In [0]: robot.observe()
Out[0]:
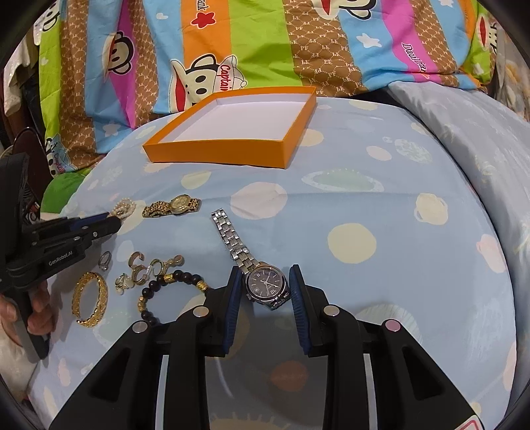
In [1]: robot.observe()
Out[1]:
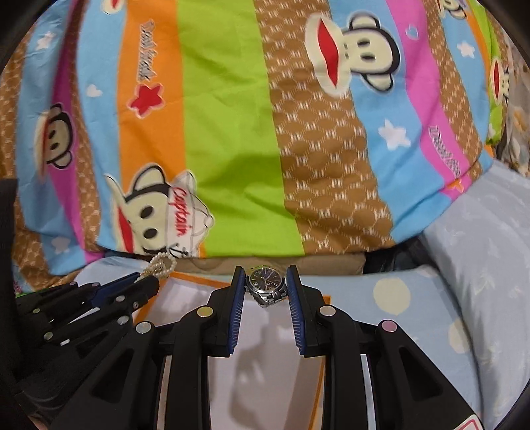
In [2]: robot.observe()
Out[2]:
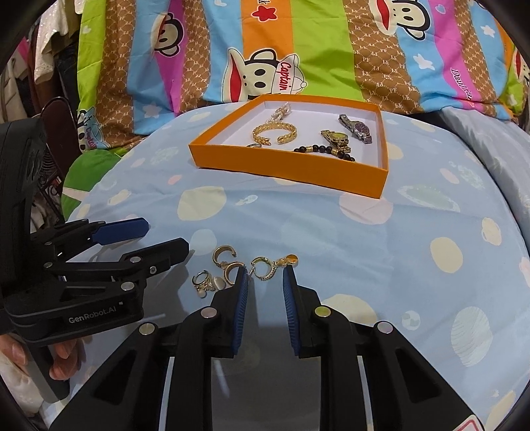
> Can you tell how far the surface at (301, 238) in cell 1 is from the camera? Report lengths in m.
0.311 m
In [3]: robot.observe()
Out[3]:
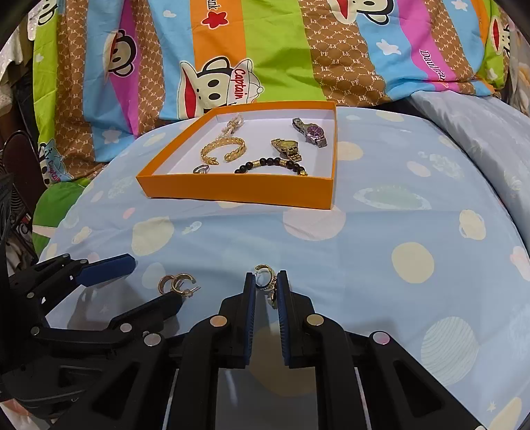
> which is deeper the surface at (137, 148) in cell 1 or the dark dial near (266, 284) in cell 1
the surface at (137, 148) in cell 1
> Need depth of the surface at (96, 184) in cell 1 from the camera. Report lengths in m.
0.331 m
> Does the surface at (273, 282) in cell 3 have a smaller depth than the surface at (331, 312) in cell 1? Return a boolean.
false
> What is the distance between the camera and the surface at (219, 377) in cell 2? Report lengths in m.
0.092 m
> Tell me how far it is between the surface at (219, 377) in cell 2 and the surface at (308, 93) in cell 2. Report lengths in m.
0.527 m
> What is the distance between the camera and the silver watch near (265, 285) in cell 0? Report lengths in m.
0.119 m
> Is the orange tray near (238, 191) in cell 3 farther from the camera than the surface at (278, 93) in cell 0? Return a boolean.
false
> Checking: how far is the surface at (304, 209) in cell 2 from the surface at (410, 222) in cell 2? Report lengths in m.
0.094 m
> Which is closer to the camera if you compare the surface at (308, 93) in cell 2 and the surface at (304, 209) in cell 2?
the surface at (304, 209) in cell 2
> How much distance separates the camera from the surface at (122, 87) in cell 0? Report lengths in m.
0.458 m
